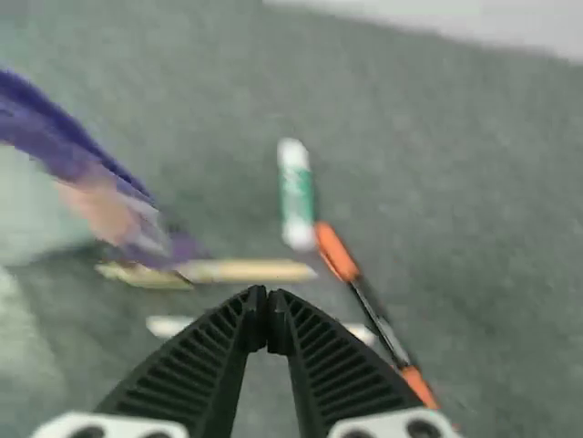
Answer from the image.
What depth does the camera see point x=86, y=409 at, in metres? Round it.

around 0.25 metres

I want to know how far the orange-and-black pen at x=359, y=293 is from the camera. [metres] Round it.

around 0.29 metres

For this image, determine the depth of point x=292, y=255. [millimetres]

around 297 millimetres

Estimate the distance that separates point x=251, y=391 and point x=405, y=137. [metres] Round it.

around 0.23 metres

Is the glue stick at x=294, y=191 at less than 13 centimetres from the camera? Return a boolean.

false

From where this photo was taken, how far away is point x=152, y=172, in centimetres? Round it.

around 32 centimetres

